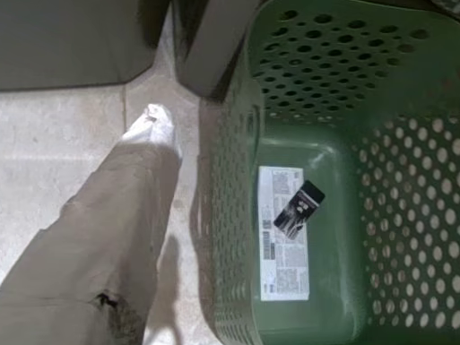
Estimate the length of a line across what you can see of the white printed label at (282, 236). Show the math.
Real span: about 18.8 cm
Edge pixels: (279, 167), (285, 300)
Span in the image = sqrt((285 - 279)^2 + (300 - 167)^2) = 133 px
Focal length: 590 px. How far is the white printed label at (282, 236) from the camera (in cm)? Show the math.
Distance = focal length * real span / span in the image = 590 * 18.8 / 133 = 83.4 cm
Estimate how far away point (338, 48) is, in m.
0.667
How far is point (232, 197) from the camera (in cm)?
58.3
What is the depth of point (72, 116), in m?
0.767
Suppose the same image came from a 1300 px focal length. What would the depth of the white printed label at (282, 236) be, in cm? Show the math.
Distance = focal length * real span / span in the image = 1300 * 18.8 / 133 = 183.8 cm
